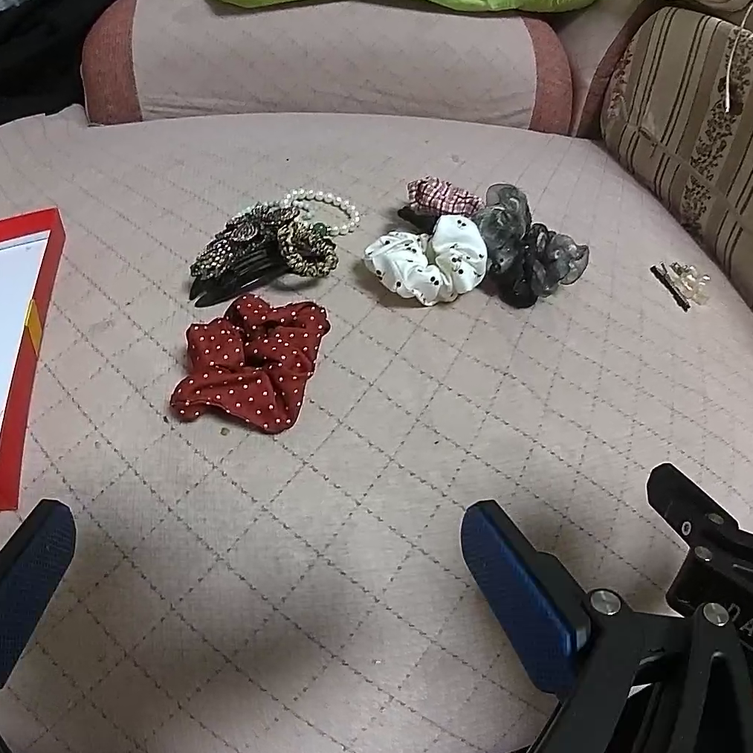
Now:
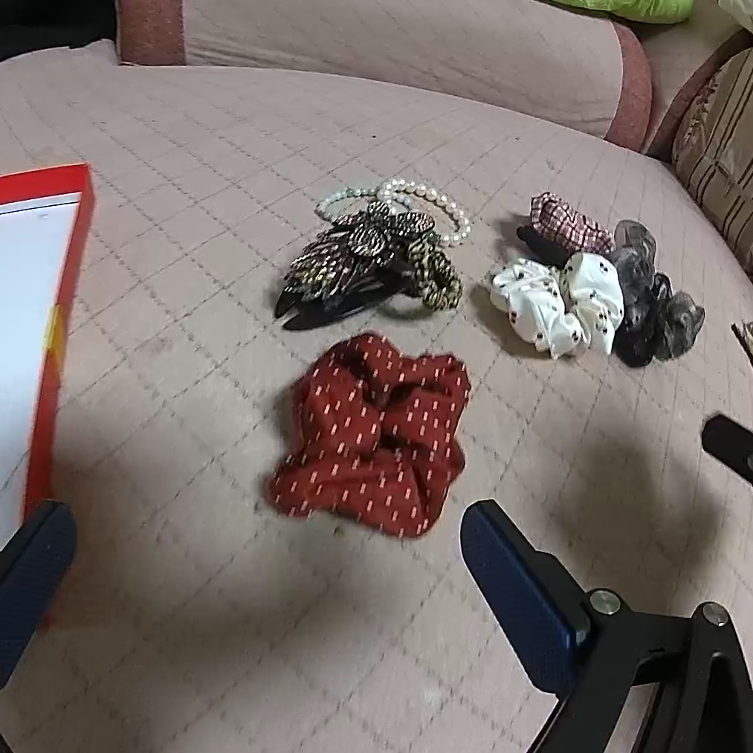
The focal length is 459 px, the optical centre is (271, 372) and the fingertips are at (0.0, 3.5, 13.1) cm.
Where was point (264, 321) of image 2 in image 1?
[181, 302]
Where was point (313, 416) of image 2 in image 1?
[194, 346]
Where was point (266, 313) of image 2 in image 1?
[183, 297]
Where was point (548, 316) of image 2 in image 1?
[403, 267]
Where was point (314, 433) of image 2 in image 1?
[195, 359]
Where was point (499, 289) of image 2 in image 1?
[368, 256]
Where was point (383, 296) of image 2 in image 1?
[274, 275]
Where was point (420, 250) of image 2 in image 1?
[285, 232]
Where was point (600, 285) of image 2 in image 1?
[460, 237]
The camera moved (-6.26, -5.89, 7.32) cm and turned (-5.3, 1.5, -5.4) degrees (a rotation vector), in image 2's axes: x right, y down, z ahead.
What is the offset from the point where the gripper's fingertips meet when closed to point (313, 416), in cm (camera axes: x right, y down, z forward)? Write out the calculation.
Same point in image 1: (194, 346)
Lens distortion: small
Without the rotation = (194, 346) rotated by (5.3, -1.5, 5.4) degrees = (186, 295)
Shift in x = 186 - 313 = -127 px
Pixels from centre = 186 - 271 = -85 px
Depth = (focal length * move right - pixels from centre * move ahead) / shift = (459 * (-6.26) - (-85) * 7.32) / (-127) = (-2873.34 - (-622.2)) / (-127) = -2251.14 / (-127) = 17.7 cm
Right of the camera = (x - centre x) * depth / focal length = (313 - 271) * 17.7 / 459 = 1.6 cm
Down from the camera = (y - centre y) * depth / focal length = (416 - 372) * 17.7 / 459 = 1.7 cm
From the fingertips = (right, down, depth) - fingertips = (1.6, 1.7, 17.7) - (0.0, 3.5, 13.1) = (1.6, -1.8, 4.6) cm
Between the fingers? no
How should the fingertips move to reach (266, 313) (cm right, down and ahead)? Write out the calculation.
Same point in image 1: (183, 297)
Lens distortion: small
Without the rotation = (183, 297) rotated by (5.3, -1.5, 5.4) degrees = (178, 243)
Shift in x = 178 - 266 = -88 px
Pixels from centre = 178 - 271 = -93 px
Depth = (focal length * move right - pixels from centre * move ahead) / shift = (459 * (-6.26) - (-93) * 7.32) / (-88) = (-2873.34 - (-680.76)) / (-88) = -2192.58 / (-88) = 24.9 cm
Right of the camera = (x - centre x) * depth / focal length = (266 - 271) * 24.9 / 459 = -0.3 cm
Down from the camera = (y - centre y) * depth / focal length = (313 - 372) * 24.9 / 459 = -3.2 cm
From the fingertips = (right, down, depth) - fingertips = (-0.3, -3.2, 24.9) - (0.0, 3.5, 13.1) = (-0.3, -6.7, 11.8) cm
Between the fingers? no
